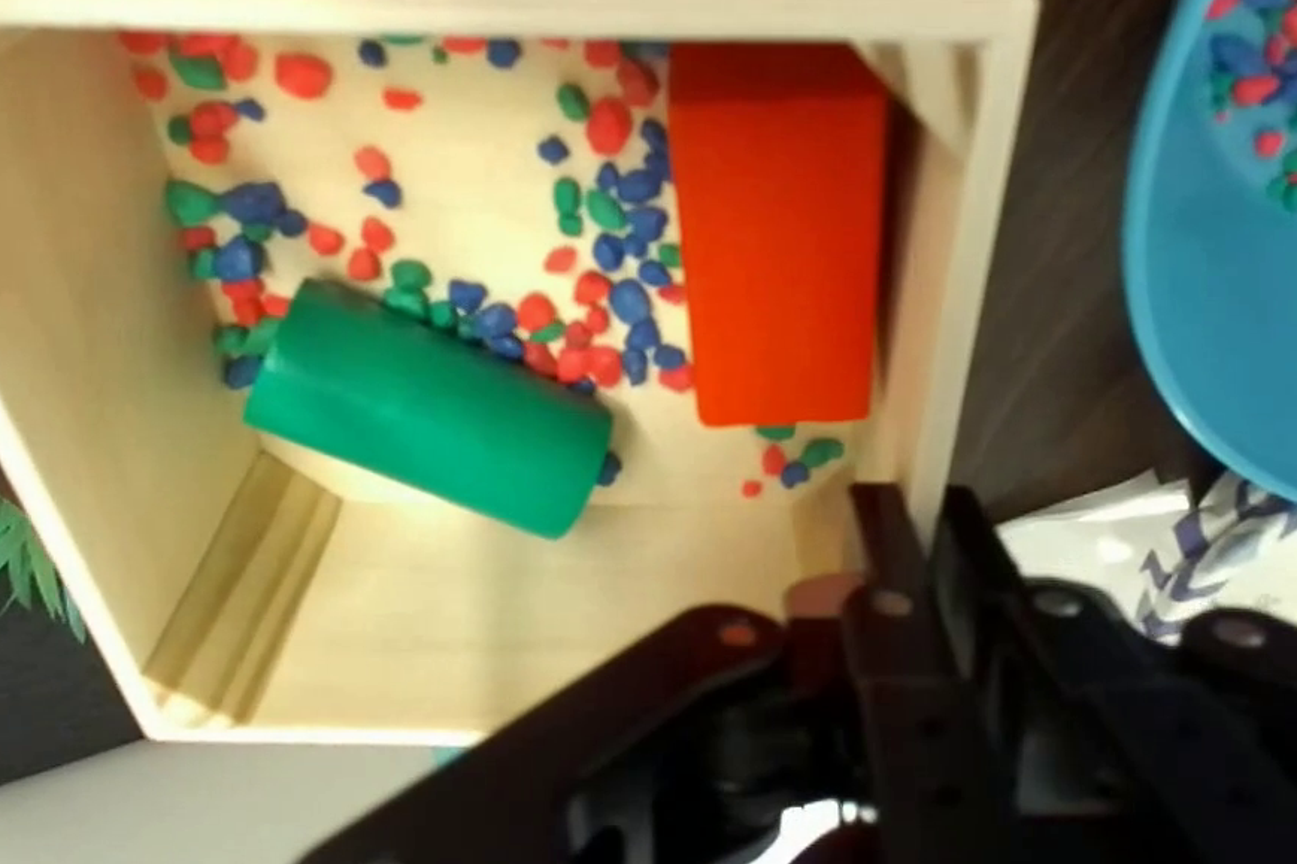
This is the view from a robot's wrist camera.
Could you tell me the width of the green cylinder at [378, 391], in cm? Approximately 2.8 centimetres
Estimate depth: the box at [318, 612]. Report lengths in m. Approximately 0.211 metres
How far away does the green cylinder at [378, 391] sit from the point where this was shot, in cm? Approximately 19.7 centimetres
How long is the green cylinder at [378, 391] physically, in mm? Approximately 63 millimetres
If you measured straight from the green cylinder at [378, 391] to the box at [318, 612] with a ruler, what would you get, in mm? Approximately 47 millimetres
